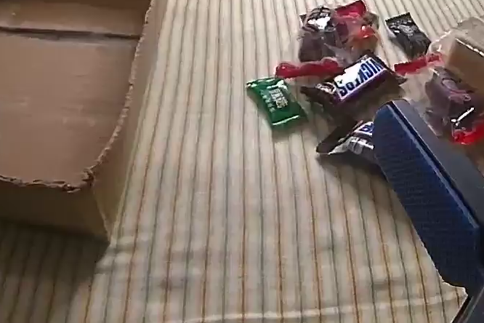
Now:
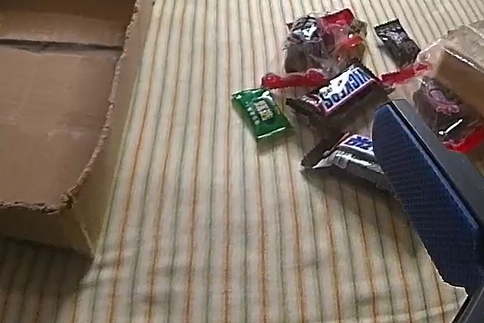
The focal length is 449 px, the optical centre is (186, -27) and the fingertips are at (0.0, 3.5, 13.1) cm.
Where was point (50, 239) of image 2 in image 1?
[65, 223]
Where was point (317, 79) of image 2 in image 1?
[332, 67]
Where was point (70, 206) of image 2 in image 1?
[90, 184]
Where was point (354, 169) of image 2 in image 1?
[369, 155]
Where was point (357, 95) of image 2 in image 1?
[370, 84]
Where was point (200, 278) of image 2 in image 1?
[216, 262]
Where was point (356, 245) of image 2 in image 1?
[371, 230]
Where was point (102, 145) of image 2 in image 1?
[118, 131]
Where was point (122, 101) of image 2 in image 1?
[138, 88]
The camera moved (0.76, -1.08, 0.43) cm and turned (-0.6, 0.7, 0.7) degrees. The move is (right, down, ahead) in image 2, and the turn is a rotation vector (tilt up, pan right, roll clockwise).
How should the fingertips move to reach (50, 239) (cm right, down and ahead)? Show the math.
Match in image 1: (65, 223)
Lens distortion: too large to triangulate
Depth by eye ≈ 18.1 cm
Right of the camera ≈ -6.5 cm
Down from the camera ≈ 12.8 cm
From the fingertips = (right, down, depth) - fingertips = (-6.5, 12.8, 18.1) - (0.0, 3.5, 13.1) = (-6.5, 9.3, 5.0) cm
Between the fingers? no
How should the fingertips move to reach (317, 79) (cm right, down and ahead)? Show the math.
Match in image 1: (332, 67)
Lens distortion: small
With the camera's turn undone = (332, 67) rotated by (0.6, -0.7, -0.7) degrees = (327, 60)
Disparity in y = 60 - 79 = -19 px
Pixels from centre = 60 - (-27) = 87 px
Depth = (focal length × move down - pixels from centre × move ahead) / disparity = (449 × (-1.08) - 87 × 0.43) / (-19) = (-484.92 - 37.41) / (-19) = -522.33 / (-19) = 27.5 cm
Right of the camera ≈ 8.5 cm
Down from the camera ≈ 6.9 cm
From the fingertips = (right, down, depth) - fingertips = (8.5, 6.9, 27.5) - (0.0, 3.5, 13.1) = (8.5, 3.4, 14.4) cm
Between the fingers? no
